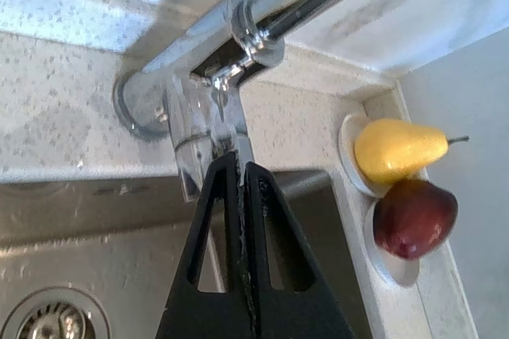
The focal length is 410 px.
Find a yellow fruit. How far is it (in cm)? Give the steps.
Position in the image: (398, 146)
Edges: (360, 167), (428, 126)
Span in the image = √((428 - 360)² + (167 - 126)²) = 79 px
Actual span ≈ 8.2 cm
Distance = focal length · actual span / span in the image = 410 · 8.2 / 79 = 42.6 cm
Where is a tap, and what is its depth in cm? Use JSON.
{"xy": [177, 99], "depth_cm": 24.7}
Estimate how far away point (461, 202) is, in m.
0.476
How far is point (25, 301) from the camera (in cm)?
42.2
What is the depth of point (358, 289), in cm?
45.2
